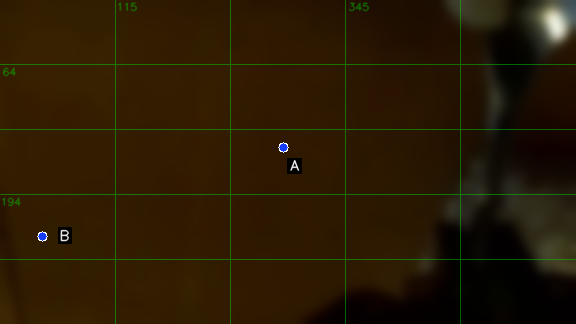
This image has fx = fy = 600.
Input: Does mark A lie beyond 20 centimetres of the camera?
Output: yes
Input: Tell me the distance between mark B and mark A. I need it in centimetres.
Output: ~11.1 centimetres
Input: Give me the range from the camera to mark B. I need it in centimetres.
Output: 27.2 centimetres, roughly.
